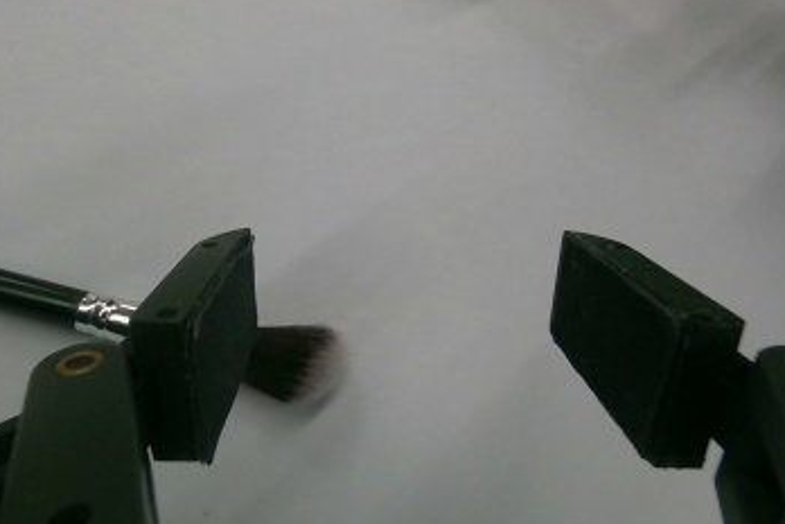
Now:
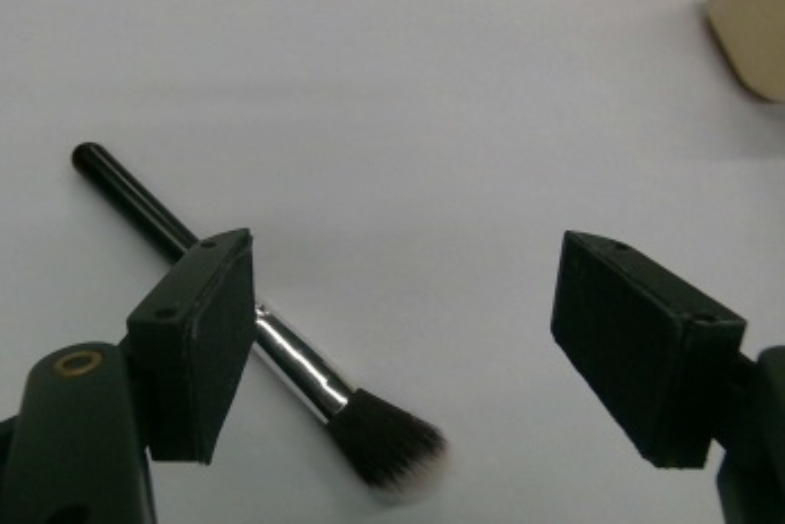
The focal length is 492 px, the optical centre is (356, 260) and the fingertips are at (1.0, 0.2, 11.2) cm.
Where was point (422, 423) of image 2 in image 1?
[310, 327]
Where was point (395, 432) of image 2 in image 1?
[289, 345]
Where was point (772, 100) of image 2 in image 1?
out of view
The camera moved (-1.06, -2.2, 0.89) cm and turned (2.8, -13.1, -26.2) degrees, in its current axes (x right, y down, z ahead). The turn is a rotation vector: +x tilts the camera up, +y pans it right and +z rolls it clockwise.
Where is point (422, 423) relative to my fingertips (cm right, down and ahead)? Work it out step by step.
Match in image 1: (310, 327)
Lens distortion: small
With the camera's turn undone = (310, 327) rotated by (-2.8, 13.1, 26.2) degrees = (389, 349)
Shift in y = 349 - 423 = -74 px
Pixels from centre = 349 - 260 = 89 px
Depth = (focal length · move down - pixels from centre · move ahead) / shift = (492 · (-2.2) - 89 · 0.89) / (-74) = (-1082.4 - 79.21) / (-74) = -1161.61 / (-74) = 15.7 cm
Right of the camera = (x - centre x) · depth / focal length = (422 - 356) · 15.7 / 492 = 2.1 cm
Down from the camera = (y - centre y) · depth / focal length = (423 - 260) · 15.7 / 492 = 5.2 cm
Offset = (right, down, depth) - fingertips = (2.1, 5.2, 15.7) - (1.0, 0.2, 11.2) = (1.1, 5.0, 4.5) cm
Between the fingers? no
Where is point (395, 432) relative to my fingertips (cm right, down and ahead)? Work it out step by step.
Match in image 1: (289, 345)
Lens distortion: small
With the camera's turn undone = (289, 345) rotated by (-2.8, 13.1, 26.2) degrees = (362, 355)
Shift in y = 355 - 432 = -77 px
Pixels from centre = 355 - 260 = 95 px
Depth = (focal length · move down - pixels from centre · move ahead) / shift = (492 · (-2.2) - 95 · 0.89) / (-77) = (-1082.4 - 84.55) / (-77) = -1166.95 / (-77) = 15.2 cm
Right of the camera = (x - centre x) · depth / focal length = (395 - 356) · 15.2 / 492 = 1.2 cm
Down from the camera = (y - centre y) · depth / focal length = (432 - 260) · 15.2 / 492 = 5.3 cm
Offset = (right, down, depth) - fingertips = (1.2, 5.3, 15.2) - (1.0, 0.2, 11.2) = (0.2, 5.1, 4.0) cm
Between the fingers? no
